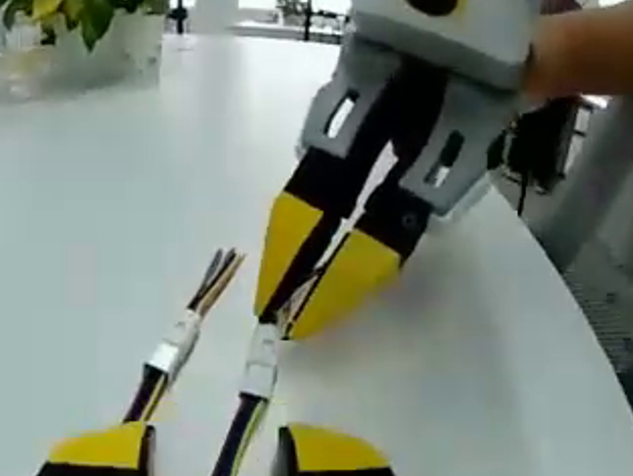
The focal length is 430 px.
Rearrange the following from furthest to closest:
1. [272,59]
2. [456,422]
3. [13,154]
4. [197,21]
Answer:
[197,21]
[272,59]
[13,154]
[456,422]

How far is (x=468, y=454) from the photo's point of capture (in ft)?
0.453

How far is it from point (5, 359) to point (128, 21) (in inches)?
24.18

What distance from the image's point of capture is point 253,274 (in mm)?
216

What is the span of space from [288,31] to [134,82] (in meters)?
2.785

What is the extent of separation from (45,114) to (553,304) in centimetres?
55.9

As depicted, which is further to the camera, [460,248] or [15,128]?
[15,128]

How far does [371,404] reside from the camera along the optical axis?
0.510ft

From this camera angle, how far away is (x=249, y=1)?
4.751m

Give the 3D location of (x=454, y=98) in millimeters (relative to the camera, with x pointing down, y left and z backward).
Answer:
(-57, -61, -169)

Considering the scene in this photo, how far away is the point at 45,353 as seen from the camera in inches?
5.62

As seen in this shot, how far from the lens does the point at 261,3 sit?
15.567 feet

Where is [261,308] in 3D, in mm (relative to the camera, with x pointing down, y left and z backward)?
(27, 20, -161)

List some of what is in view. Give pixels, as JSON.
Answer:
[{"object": "mated cable", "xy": [181, 349]}]

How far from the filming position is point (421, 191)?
0.520ft

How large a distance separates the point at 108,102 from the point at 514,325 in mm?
535

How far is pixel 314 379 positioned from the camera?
0.532 ft

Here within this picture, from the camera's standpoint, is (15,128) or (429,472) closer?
(429,472)
